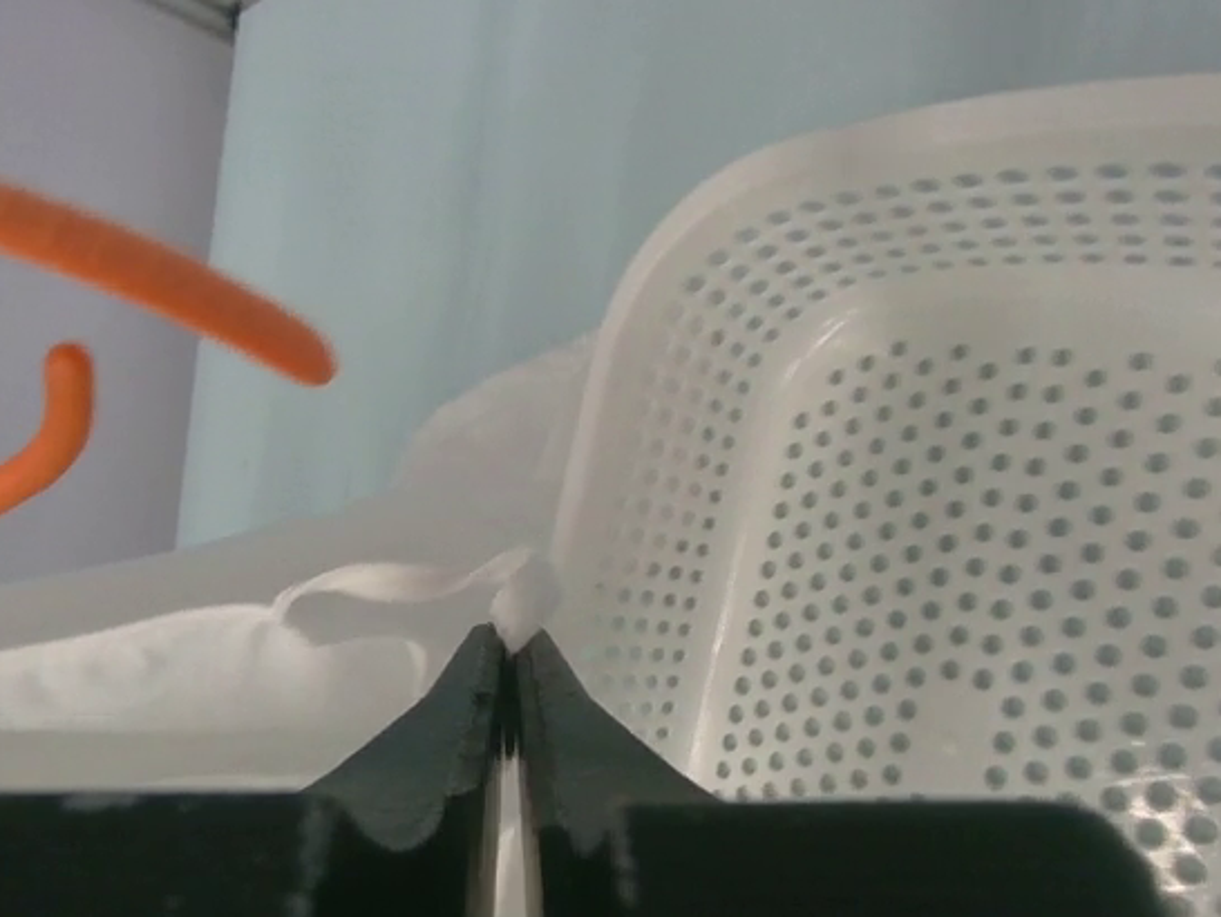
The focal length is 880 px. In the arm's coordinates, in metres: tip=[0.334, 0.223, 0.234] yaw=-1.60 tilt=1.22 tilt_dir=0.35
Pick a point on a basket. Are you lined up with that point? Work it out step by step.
Basket: at (891, 537)
Spot straight below the gripper: (962, 663)
Offset right in the image ~ -0.019 m
Offset up in the image ~ 0.045 m
Image right, in the arm's axes = (cos(yaw), sin(yaw)) = (cos(-1.60), sin(-1.60)) = (-0.029, -1.000)
Image up, in the arm's axes = (-sin(yaw), cos(yaw)) = (1.000, -0.029)
Move = offset right * image right + offset up * image up = -0.019 * (-0.029, -1.000) + 0.045 * (1.000, -0.029) = (0.046, 0.018) m
New position = tip + move = (0.334, 0.223) + (0.046, 0.018) = (0.380, 0.241) m
Length of the move = sqrt(0.046**2 + 0.018**2) = 0.049 m
Lined up (within 0.02 m)? 0.049 >= 0.02, so no
